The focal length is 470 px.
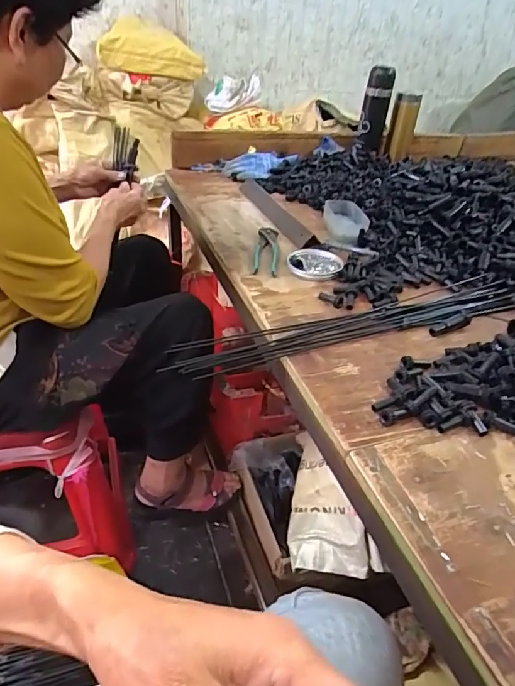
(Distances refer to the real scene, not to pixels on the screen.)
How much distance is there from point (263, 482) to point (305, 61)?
2066 mm

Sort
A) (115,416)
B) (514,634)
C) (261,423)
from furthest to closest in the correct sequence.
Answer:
(115,416)
(261,423)
(514,634)

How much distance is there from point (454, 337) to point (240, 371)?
0.838 metres

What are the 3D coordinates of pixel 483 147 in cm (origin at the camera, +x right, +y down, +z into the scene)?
(62.9, -54.6, 133.2)

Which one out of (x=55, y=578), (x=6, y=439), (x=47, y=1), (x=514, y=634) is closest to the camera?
(x=55, y=578)

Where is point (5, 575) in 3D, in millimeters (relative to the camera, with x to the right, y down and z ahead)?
(-129, 119, 236)

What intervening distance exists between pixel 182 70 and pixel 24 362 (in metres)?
1.751

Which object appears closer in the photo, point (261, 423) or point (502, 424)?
point (502, 424)

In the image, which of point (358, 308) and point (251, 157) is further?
point (251, 157)

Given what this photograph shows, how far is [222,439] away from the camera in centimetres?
112.0

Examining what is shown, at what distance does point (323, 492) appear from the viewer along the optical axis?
0.894 metres

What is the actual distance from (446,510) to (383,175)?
775 mm

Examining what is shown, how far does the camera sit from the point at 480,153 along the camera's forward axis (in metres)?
1.334

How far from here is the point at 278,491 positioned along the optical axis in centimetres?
106.7

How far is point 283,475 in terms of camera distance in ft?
3.552

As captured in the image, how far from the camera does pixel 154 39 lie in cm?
198.5

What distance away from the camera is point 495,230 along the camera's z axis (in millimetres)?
835

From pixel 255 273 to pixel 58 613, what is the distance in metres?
0.584

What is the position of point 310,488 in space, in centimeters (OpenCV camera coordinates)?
(10.5, 28.6, 91.8)

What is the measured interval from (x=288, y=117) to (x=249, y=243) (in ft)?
4.963

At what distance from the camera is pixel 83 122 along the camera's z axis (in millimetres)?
1783

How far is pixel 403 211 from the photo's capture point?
90.1 centimetres

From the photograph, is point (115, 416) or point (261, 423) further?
point (115, 416)
